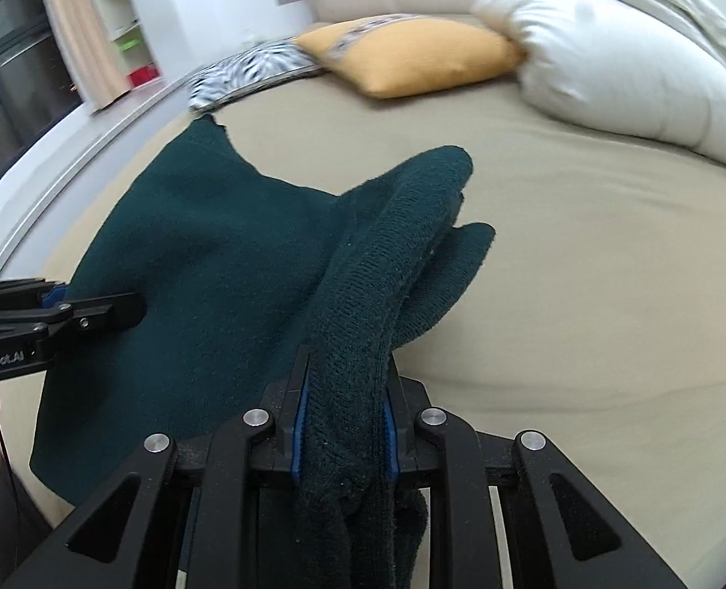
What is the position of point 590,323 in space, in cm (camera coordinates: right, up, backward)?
(19.7, -2.9, -23.3)

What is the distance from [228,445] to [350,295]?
0.195 feet

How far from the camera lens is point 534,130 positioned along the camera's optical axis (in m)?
0.407

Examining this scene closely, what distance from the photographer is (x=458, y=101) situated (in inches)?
19.22

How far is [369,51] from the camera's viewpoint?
47.5 cm

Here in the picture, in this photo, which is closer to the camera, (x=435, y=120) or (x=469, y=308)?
(x=469, y=308)

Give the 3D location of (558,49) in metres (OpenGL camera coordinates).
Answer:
(0.297, 0.345, -0.311)

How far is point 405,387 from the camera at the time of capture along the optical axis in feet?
0.307

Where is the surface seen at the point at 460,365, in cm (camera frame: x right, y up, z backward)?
(7.3, -5.4, -23.5)

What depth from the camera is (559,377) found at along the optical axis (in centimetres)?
21.5

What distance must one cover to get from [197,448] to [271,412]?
22mm

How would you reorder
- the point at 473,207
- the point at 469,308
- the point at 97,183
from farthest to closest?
the point at 97,183, the point at 473,207, the point at 469,308

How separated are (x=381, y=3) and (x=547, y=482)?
1.840 m

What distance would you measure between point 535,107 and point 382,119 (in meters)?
0.274

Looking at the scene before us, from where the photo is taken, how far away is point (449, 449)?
0.220ft

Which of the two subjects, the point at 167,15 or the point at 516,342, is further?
the point at 167,15

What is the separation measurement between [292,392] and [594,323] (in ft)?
0.868

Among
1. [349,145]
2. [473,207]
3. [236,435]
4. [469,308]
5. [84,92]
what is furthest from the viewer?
[84,92]

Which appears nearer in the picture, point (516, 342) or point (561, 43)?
point (516, 342)

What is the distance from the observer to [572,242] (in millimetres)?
283

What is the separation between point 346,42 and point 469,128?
0.325 m

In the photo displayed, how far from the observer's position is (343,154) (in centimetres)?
41.8

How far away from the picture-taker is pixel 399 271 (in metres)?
0.106
